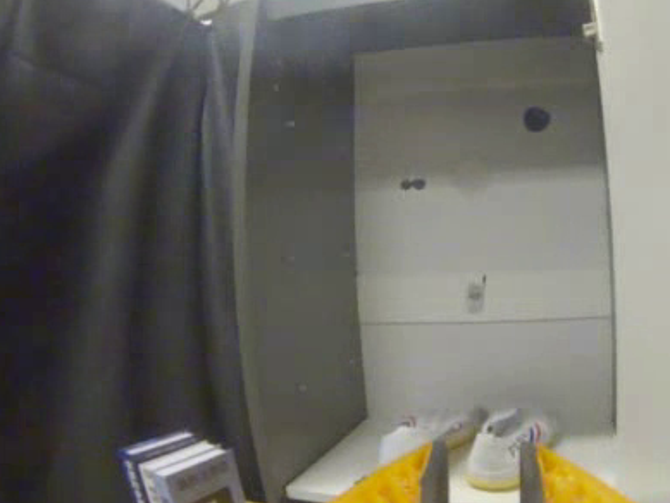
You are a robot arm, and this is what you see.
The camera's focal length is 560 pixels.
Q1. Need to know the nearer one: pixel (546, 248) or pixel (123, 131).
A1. pixel (546, 248)

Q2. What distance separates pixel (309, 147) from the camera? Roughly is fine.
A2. 727 millimetres

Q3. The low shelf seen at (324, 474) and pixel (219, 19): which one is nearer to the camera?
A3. the low shelf seen at (324, 474)

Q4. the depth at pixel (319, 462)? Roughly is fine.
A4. 674 millimetres

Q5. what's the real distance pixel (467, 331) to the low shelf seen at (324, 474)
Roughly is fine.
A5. 307 millimetres

